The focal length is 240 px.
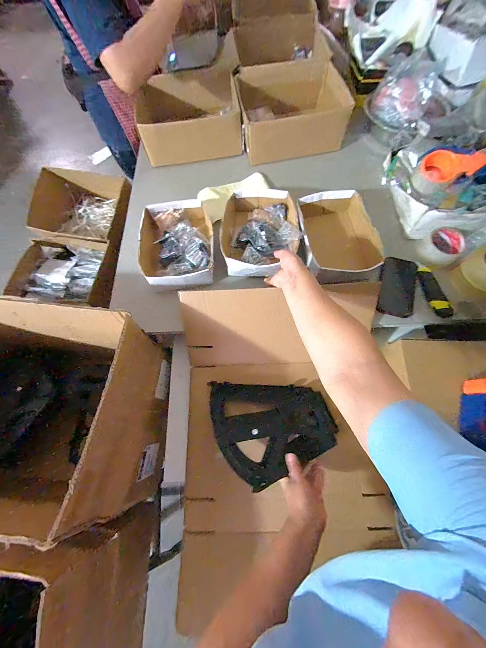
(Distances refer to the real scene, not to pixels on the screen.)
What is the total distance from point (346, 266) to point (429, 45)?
82.0 cm

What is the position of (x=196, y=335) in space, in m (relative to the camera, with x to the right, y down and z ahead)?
(-0.113, 0.027, 0.584)

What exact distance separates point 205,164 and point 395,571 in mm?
1019

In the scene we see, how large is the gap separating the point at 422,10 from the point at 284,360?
122.3 cm

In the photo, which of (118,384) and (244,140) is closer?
(118,384)

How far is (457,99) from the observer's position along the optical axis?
0.740 meters

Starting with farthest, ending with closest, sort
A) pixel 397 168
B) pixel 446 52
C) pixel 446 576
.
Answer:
pixel 446 52, pixel 397 168, pixel 446 576

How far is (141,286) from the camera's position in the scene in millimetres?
695

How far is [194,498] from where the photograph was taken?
0.532 m

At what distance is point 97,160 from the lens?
2.181 metres

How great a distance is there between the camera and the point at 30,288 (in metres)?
0.808

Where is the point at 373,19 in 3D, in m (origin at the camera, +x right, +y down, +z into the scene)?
(0.483, -1.128, 0.899)

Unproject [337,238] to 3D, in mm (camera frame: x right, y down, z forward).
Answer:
(274, -247, 703)

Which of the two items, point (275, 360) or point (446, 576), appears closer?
point (446, 576)

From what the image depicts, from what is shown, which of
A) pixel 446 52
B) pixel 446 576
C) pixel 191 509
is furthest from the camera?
pixel 446 52

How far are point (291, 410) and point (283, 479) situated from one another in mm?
140

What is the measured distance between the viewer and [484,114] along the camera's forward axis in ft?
2.123

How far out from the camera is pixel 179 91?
89.7 centimetres

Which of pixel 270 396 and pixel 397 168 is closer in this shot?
pixel 270 396

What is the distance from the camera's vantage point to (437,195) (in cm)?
58.7

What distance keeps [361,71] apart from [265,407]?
1.160m

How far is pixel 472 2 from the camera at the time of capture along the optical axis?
713 millimetres

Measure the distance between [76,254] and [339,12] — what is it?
1326mm
